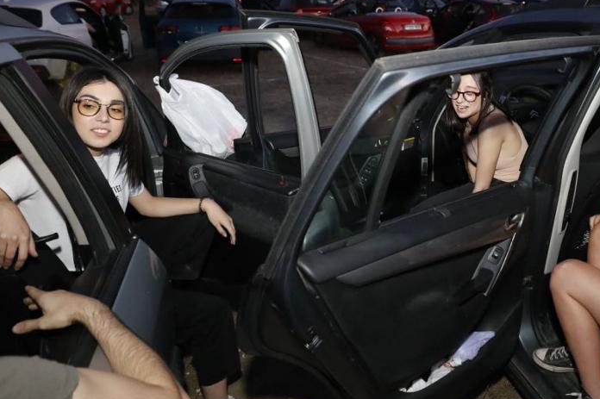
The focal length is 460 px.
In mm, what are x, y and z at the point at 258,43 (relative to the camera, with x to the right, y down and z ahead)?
(-186, -741, 2213)

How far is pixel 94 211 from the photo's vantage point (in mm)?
1864

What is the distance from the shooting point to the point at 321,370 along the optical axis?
1.82 m

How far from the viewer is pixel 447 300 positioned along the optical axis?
177 cm

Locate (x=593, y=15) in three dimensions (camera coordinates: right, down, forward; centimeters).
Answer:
(132, -83, 184)

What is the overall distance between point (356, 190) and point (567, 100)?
1013 mm

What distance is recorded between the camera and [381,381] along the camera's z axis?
6.00 feet

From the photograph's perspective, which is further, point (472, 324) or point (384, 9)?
point (384, 9)

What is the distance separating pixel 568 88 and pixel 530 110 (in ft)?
6.98

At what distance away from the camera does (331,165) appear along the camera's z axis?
144 cm

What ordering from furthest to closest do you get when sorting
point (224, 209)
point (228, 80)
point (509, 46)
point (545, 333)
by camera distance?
1. point (228, 80)
2. point (224, 209)
3. point (545, 333)
4. point (509, 46)

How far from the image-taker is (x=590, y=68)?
172cm

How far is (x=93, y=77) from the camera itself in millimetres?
2283

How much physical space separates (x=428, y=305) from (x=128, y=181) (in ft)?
5.29

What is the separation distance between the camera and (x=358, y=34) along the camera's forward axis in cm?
288

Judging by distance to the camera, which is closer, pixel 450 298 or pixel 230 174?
pixel 450 298

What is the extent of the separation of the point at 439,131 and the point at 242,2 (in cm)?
1732

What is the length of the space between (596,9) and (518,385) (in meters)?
1.85

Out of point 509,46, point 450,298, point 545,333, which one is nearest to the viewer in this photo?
point 509,46

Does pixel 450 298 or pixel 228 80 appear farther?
pixel 228 80

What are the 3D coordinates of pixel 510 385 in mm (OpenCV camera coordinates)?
(1207, 1062, 2572)

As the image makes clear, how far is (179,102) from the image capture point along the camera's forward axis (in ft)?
9.63

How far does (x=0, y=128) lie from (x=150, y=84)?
25.1 ft
